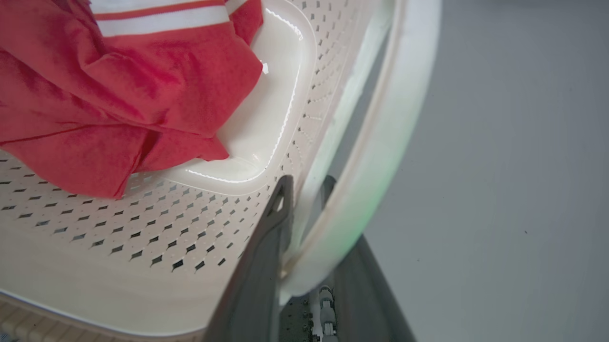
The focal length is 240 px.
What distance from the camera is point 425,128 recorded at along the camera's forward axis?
0.40 m

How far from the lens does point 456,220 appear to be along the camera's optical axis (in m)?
0.40

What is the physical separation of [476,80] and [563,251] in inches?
13.84

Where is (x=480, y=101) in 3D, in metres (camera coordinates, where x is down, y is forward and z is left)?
(-0.111, 0.392, -0.301)

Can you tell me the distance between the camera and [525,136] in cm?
39.4

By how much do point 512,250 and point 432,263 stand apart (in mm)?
145

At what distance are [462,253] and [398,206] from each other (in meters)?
0.14

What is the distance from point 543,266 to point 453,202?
0.692 ft

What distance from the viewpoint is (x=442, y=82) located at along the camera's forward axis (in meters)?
0.39

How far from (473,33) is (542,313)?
0.52 metres

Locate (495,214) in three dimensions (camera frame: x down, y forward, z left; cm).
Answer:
(8.3, 40.1, -33.6)

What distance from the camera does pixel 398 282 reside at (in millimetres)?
404

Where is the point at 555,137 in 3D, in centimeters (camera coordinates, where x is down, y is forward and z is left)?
(-5.1, 39.3, -44.3)

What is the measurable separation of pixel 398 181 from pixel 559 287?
0.37 m

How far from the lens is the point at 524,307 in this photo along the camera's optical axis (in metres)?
0.41

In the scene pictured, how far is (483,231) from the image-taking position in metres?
0.40

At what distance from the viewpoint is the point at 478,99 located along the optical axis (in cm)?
39.2

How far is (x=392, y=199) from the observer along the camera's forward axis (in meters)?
0.40
